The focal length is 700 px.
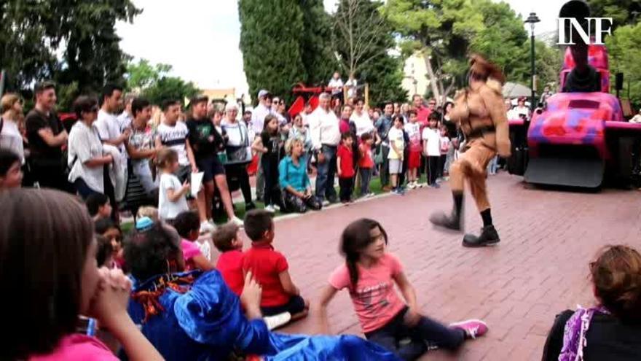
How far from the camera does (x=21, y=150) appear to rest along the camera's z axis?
6863mm

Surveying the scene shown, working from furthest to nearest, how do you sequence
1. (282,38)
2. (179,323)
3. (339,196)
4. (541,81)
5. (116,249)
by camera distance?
(541,81) → (282,38) → (339,196) → (116,249) → (179,323)

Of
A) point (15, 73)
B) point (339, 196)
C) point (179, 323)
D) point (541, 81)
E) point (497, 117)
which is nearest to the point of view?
point (179, 323)

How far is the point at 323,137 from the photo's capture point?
1184 centimetres

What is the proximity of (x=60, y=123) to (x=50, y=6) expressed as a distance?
15.3 m

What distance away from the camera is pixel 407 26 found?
4762cm

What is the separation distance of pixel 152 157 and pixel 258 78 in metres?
30.0

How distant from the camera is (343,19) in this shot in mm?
40875

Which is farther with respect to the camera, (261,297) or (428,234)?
(428,234)

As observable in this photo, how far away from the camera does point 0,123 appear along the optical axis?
6555 mm

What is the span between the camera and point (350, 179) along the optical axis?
12062 mm

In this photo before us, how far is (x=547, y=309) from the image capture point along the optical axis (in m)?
5.45

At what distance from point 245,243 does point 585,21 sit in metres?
7.98

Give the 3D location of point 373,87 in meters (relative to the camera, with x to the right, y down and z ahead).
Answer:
(3.27, -5.78, 43.50)

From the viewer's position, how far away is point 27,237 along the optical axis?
1.33 meters

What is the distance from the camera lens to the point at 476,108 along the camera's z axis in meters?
7.54

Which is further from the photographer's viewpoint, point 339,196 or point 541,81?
point 541,81

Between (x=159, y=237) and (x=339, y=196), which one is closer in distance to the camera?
(x=159, y=237)

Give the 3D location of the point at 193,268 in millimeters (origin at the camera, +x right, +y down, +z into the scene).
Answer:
(-809, 557, 4469)

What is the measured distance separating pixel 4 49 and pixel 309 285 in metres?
17.5

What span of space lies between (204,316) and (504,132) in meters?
5.15

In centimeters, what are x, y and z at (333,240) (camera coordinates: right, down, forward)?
(15, 72, 852)

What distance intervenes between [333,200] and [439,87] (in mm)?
45041
